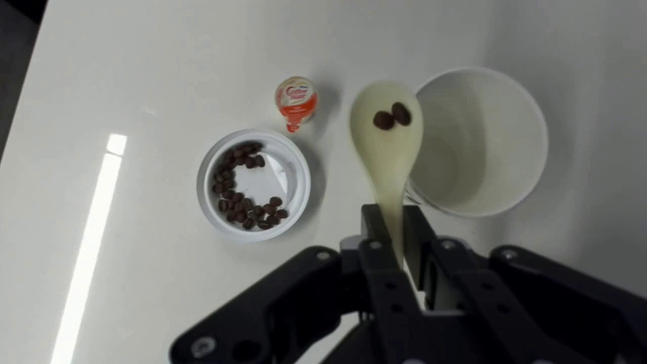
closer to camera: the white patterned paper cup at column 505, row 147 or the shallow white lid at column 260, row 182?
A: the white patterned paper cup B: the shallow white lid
A: the white patterned paper cup
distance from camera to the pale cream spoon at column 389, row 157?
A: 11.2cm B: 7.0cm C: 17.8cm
C: 17.8cm
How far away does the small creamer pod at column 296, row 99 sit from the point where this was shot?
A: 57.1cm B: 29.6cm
B: 29.6cm
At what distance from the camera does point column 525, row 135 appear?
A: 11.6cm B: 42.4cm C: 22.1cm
C: 22.1cm
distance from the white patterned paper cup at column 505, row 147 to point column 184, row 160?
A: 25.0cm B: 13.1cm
A: 25.0cm
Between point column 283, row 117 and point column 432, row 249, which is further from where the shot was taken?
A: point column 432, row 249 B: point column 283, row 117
B: point column 283, row 117
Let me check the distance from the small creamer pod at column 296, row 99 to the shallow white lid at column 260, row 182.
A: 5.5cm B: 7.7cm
B: 7.7cm
